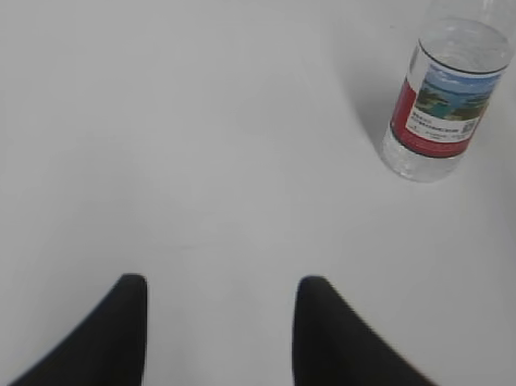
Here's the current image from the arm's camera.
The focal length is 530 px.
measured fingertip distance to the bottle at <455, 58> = 0.303m
